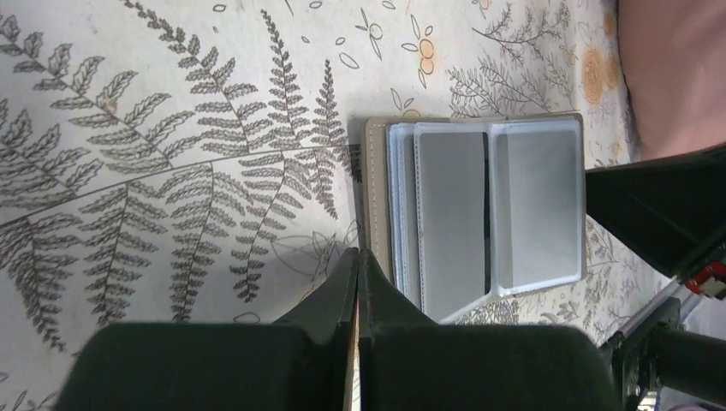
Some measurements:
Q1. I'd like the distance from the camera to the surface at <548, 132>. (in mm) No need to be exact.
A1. 198

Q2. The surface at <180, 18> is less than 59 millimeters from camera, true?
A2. No

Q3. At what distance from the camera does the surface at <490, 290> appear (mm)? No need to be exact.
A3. 194

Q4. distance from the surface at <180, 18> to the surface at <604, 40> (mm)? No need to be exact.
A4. 332

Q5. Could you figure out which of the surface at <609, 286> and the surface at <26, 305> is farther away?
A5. surface at <609, 286>

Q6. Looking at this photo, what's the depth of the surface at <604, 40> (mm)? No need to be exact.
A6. 304

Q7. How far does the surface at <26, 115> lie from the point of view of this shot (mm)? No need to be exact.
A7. 90

